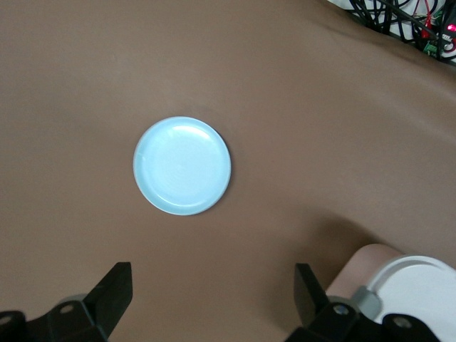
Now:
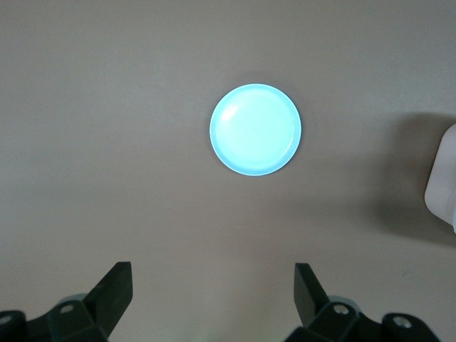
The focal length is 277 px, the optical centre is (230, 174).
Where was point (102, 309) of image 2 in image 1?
on the gripper
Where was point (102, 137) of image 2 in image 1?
[32, 105]
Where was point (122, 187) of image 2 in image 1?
[30, 164]
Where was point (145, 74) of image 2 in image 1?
[102, 63]
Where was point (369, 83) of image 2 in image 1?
[311, 169]
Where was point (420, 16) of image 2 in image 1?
[378, 129]
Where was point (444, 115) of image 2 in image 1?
[367, 231]
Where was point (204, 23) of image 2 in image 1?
[179, 41]
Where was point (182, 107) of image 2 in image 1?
[123, 111]
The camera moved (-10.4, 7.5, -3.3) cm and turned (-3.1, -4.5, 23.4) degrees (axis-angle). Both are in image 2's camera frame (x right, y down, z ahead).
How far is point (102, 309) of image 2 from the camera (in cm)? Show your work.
In image 1: it moves with the camera, so can't triangulate
Depth ≈ 11.8 cm
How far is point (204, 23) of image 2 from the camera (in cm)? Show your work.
In image 1: (179, 41)
Lens distortion: small
Corrected for the turn = (179, 41) rotated by (3.1, 4.5, -23.4) degrees = (148, 53)
Disparity in x = 148 - 204 = -56 px
Pixels from centre = 148 - 230 = -82 px
Depth = (focal length · move right - pixels from centre · move ahead) / disparity = (277 · (-10.4) - (-82) · (-3.3)) / (-56) = (-2880.8 - 270.6) / (-56) = -3151.4 / (-56) = 56.3 cm
